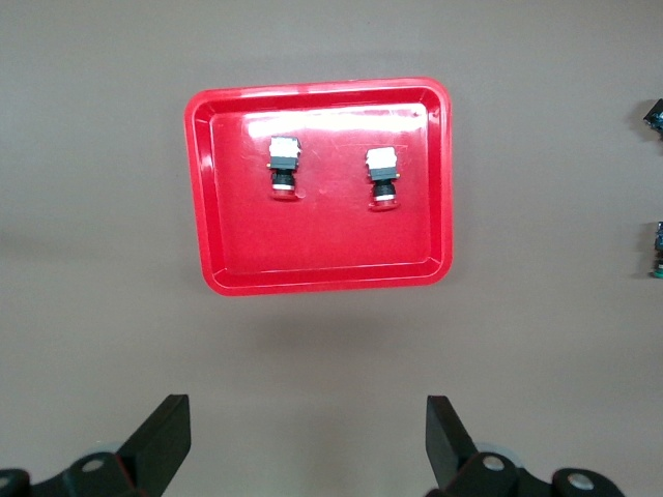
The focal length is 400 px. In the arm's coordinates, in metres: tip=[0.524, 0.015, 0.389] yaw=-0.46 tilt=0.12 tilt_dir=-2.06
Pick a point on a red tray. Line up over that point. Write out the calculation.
Red tray: at (316, 242)
Spot straight below the gripper: (328, 238)
Error right in the picture ~ -0.015 m
Error up in the picture ~ -0.005 m
Picture right, in the arm's axes = (cos(yaw), sin(yaw)) = (cos(-0.46), sin(-0.46)) = (0.896, -0.444)
Picture up, in the arm's axes = (-sin(yaw), cos(yaw)) = (0.444, 0.896)
Move = error right * picture right + error up * picture up = -0.015 * (0.896, -0.444) + (-0.005) * (0.444, 0.896) = (-0.016, 0.002) m
New position = tip + move = (0.524, 0.015) + (-0.016, 0.002) = (0.508, 0.017) m
Length of the move = sqrt((-0.016)**2 + 0.002**2) = 0.016 m
Lined up before the move (within 0.02 m)? 0.016 < 0.02, so yes
